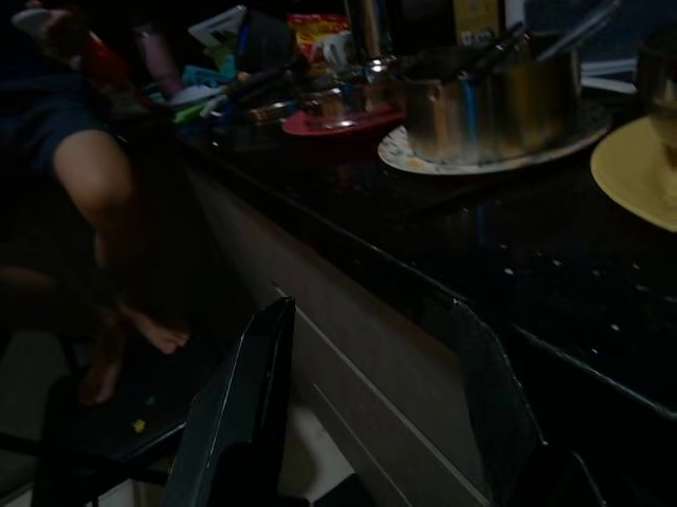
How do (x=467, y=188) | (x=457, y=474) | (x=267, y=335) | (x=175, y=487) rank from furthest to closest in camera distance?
1. (x=457, y=474)
2. (x=467, y=188)
3. (x=267, y=335)
4. (x=175, y=487)

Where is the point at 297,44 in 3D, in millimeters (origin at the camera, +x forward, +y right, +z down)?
(1020, -98, -477)

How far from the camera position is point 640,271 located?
18.1 cm

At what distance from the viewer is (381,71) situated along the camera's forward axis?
0.52 meters

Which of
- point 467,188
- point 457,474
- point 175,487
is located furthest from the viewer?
point 457,474

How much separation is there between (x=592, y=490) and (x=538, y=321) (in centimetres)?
11.9

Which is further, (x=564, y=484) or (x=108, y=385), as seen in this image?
(x=108, y=385)

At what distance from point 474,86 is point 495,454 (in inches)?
10.98

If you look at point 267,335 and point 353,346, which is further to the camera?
point 353,346

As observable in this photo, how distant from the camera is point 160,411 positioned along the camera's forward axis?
2.686ft

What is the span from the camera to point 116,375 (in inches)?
35.89

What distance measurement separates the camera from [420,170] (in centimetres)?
33.2

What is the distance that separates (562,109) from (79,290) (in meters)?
0.96

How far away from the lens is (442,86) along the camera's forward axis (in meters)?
0.32

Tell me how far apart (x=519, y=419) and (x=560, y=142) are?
29.7cm

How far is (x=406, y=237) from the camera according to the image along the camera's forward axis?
0.847ft

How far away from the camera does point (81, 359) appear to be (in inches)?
37.16

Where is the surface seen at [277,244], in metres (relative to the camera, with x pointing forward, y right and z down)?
(0.542, -0.077, -0.001)

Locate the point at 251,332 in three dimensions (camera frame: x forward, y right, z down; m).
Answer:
(0.087, -0.018, 0.018)

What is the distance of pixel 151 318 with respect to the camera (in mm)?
975

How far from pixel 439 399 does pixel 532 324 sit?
0.612 ft

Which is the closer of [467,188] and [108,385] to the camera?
[467,188]

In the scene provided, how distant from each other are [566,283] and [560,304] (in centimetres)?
1.4
